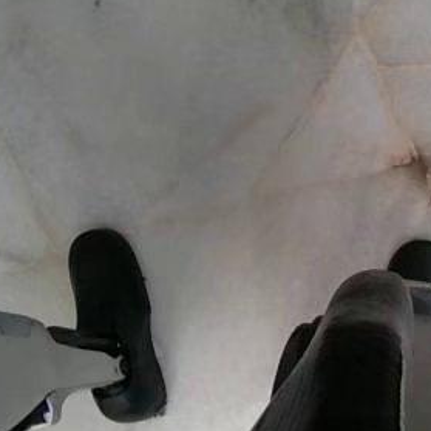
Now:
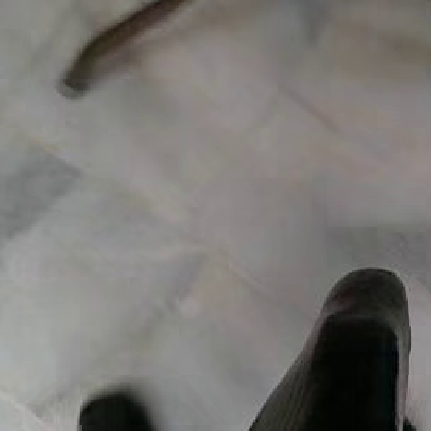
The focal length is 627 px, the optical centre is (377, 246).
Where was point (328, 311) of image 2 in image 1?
on the gripper
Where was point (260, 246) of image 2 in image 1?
out of view
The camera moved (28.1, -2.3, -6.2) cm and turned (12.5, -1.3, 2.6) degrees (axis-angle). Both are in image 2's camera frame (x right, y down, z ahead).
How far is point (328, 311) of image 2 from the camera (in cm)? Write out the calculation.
In image 1: it moves with the camera, so can't triangulate
Depth ≈ 8.3 cm
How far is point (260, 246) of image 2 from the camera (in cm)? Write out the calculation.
In image 1: out of view, so can't triangulate
Depth ≈ 67.5 cm
